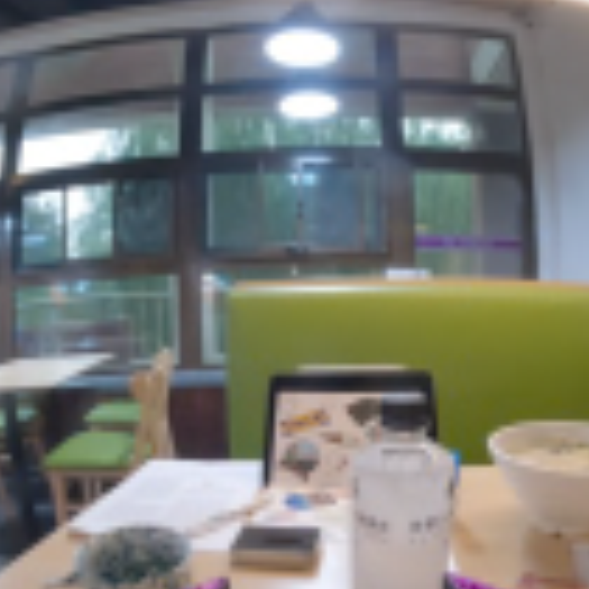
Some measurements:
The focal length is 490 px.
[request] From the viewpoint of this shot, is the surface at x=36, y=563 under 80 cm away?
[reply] Yes
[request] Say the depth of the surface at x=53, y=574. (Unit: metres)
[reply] Estimated at 0.415 m.
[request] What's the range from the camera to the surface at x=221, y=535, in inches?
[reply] Roughly 21.4 in.
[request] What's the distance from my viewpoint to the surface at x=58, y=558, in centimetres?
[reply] Approximately 45.8 cm.
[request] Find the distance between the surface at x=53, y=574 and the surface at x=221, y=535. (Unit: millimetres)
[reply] approx 217 mm
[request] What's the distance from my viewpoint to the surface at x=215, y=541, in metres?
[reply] I'd say 0.526 m.
